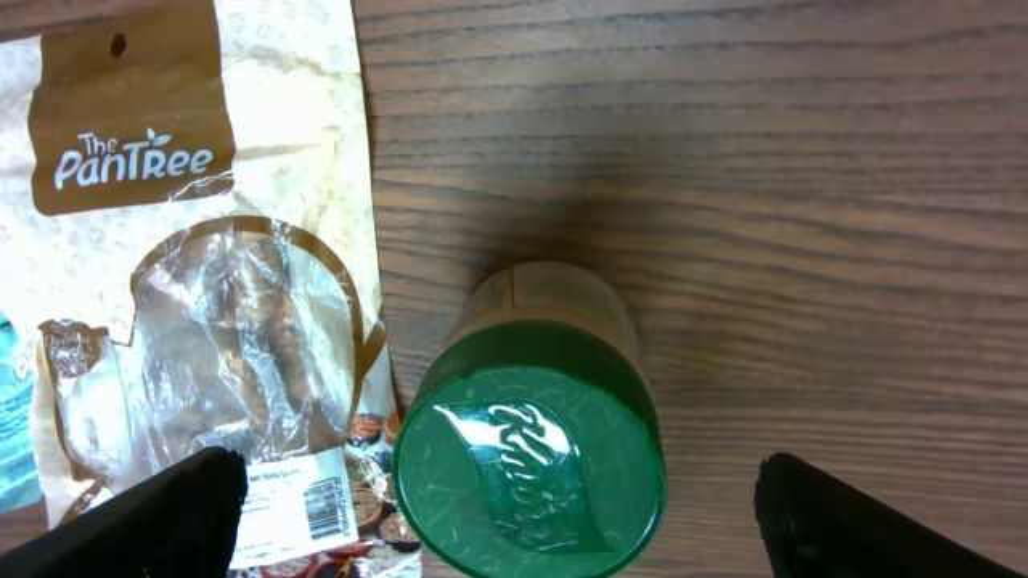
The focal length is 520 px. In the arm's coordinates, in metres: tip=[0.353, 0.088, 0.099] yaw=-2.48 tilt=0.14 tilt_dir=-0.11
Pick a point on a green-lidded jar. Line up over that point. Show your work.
Green-lidded jar: at (530, 472)
Where the gripper would land: (518, 415)
Error right in the picture ≈ 0.003 m
Error up in the picture ≈ -0.014 m
Picture right, in the arm's axes = (cos(yaw), sin(yaw)) = (cos(-2.48), sin(-2.48)) = (-0.789, -0.614)
Picture up, in the arm's axes = (-sin(yaw), cos(yaw)) = (0.614, -0.789)
Move = error right × picture right + error up × picture up = 0.003 × (-0.789, -0.614) + (-0.014) × (0.614, -0.789) = (-0.011, 0.009) m
Goal = tip + move = (0.353, 0.088) + (-0.011, 0.009) = (0.342, 0.097) m
Distance to move = √((-0.011)² + 0.009²) = 0.014 m
Lined up to begin with (within 0.02 m)? 0.014 < 0.02, so yes
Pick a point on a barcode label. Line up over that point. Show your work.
Barcode label: at (323, 496)
Where the gripper would land: (518, 415)
Error right in the picture ≈ -0.082 m
Error up in the picture ≈ -0.081 m
Picture right, in the arm's axes = (cos(yaw), sin(yaw)) = (cos(-2.48), sin(-2.48)) = (-0.789, -0.614)
Picture up, in the arm's axes = (-sin(yaw), cos(yaw)) = (0.614, -0.789)
Move = error right × picture right + error up × picture up = -0.082 × (-0.789, -0.614) + (-0.081) × (0.614, -0.789) = (0.015, 0.114) m
Goal = tip + move = (0.353, 0.088) + (0.015, 0.114) = (0.368, 0.202) m
Distance to move = √(0.015² + 0.114²) = 0.115 m
Lined up to begin with (within 0.02 m)? 0.115 ≥ 0.02, so no
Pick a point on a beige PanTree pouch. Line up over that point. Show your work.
Beige PanTree pouch: at (190, 297)
Where the gripper would land: (518, 415)
Error right in the picture ≈ -0.121 m
Error up in the picture ≈ 0.001 m
Picture right, in the arm's axes = (cos(yaw), sin(yaw)) = (cos(-2.48), sin(-2.48)) = (-0.789, -0.614)
Picture up, in the arm's axes = (-sin(yaw), cos(yaw)) = (0.614, -0.789)
Move = error right × picture right + error up × picture up = -0.121 × (-0.789, -0.614) + 0.001 × (0.614, -0.789) = (0.096, 0.074) m
Goal = tip + move = (0.353, 0.088) + (0.096, 0.074) = (0.449, 0.162) m
Distance to move = √(0.096² + 0.074²) = 0.121 m
Lined up to begin with (within 0.02 m)? 0.121 ≥ 0.02, so no
